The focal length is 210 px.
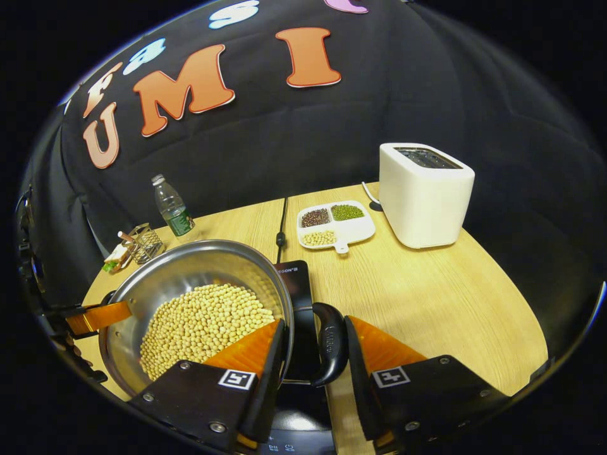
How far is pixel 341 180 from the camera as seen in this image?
0.640 meters

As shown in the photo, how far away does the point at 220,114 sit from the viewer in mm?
479

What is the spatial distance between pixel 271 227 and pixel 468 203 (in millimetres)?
404

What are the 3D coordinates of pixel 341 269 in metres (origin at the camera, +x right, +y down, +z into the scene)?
(0.060, 0.075, 0.309)

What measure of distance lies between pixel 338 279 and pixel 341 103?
0.533 meters

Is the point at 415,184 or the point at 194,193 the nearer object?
the point at 415,184

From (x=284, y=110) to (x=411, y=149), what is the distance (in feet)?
1.234

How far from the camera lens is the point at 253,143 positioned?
0.551 meters

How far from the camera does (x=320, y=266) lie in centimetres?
32.7

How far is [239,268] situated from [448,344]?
0.895 feet

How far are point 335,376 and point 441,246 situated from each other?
0.302 metres

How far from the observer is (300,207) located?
0.517 metres

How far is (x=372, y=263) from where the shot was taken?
0.302 meters

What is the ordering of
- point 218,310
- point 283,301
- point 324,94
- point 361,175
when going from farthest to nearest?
point 361,175 → point 324,94 → point 218,310 → point 283,301

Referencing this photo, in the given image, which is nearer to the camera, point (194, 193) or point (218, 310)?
point (218, 310)

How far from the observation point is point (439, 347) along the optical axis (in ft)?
0.507

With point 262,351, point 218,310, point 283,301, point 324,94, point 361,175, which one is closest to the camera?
point 262,351

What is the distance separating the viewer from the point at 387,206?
1.191 ft

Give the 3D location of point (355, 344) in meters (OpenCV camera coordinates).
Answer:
(0.029, 0.076, 0.095)

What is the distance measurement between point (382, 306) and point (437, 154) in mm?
303

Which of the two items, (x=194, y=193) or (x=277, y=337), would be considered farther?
(x=194, y=193)

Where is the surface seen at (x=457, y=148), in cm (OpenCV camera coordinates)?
(56.1, -33.8, 53.2)

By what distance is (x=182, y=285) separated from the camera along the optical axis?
0.784ft
